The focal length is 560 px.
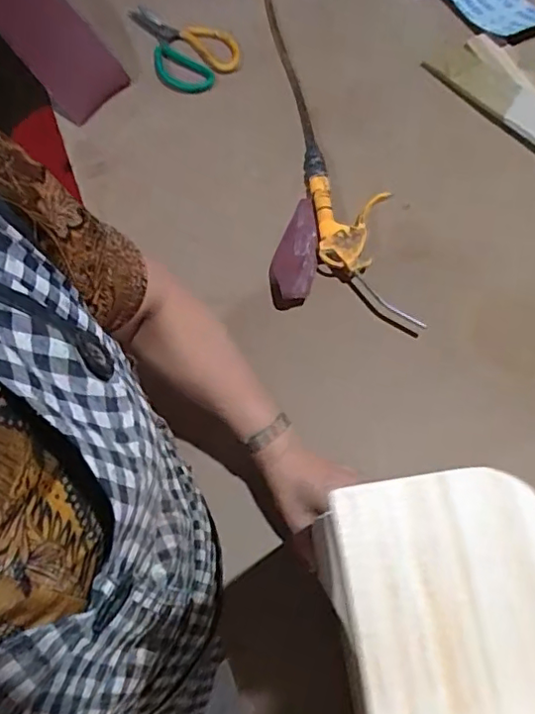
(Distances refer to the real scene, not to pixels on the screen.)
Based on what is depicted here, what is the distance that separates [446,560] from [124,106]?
0.734m

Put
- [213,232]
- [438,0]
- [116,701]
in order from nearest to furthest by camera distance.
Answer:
[116,701] → [213,232] → [438,0]

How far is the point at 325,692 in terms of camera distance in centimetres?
52.9

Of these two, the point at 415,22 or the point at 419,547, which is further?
the point at 415,22

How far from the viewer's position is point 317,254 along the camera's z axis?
650mm

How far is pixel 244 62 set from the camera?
0.732 m

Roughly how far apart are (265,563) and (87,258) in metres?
0.375

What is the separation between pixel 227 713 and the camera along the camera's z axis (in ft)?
3.876

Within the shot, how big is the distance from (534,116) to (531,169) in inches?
2.49

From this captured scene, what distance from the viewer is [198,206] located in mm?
677

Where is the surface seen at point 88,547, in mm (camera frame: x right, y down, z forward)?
(-79, 84, 253)

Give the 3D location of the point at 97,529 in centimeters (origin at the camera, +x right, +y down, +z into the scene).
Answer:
(-7.6, 7.7, 25.6)

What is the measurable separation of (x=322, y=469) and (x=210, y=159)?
417mm

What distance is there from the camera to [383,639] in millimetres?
129

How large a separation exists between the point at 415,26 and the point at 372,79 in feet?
0.394

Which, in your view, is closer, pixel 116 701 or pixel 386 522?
pixel 386 522

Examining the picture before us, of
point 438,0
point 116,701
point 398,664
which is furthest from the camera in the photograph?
point 438,0

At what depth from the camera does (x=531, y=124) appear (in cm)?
68.0

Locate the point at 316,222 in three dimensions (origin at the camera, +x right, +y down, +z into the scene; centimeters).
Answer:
(5.8, -15.8, 65.6)

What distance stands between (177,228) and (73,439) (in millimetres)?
487

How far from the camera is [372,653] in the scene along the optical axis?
12.9 cm

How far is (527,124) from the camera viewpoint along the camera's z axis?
680 mm

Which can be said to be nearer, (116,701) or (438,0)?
(116,701)
